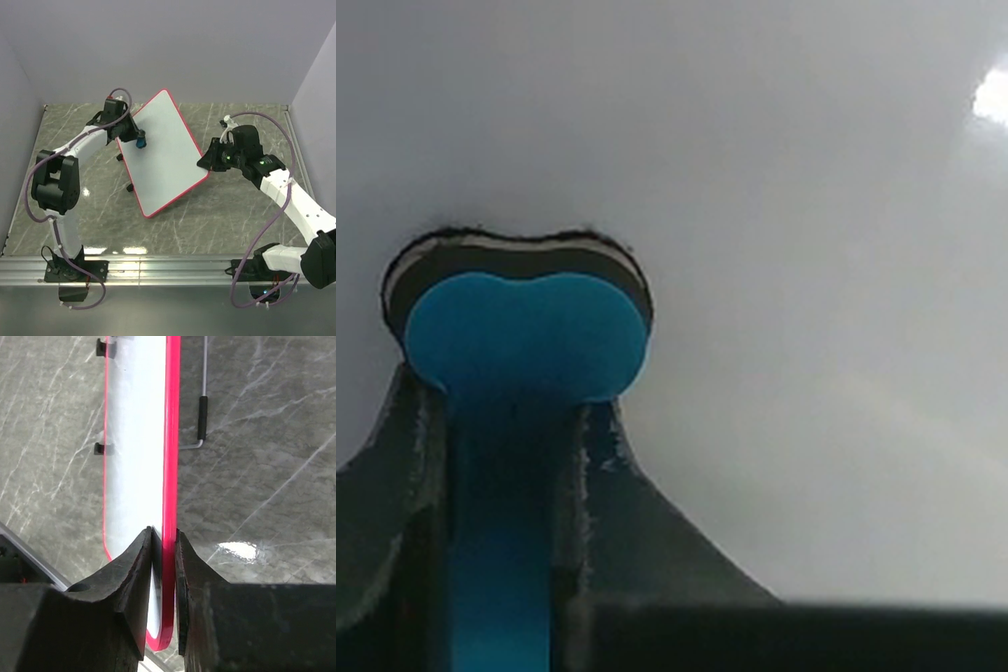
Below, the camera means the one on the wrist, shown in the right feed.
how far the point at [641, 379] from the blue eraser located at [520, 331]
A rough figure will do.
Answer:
It's about 31mm.
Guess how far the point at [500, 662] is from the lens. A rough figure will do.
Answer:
About 134mm from the camera.
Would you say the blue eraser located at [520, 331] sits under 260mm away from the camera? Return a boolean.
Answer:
true
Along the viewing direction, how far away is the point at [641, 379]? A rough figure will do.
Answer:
About 154mm.
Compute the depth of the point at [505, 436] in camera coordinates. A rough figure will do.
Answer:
131mm, roughly.
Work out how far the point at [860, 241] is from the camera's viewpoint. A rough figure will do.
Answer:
About 146mm.
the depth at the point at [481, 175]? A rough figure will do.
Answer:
Roughly 140mm from the viewpoint.
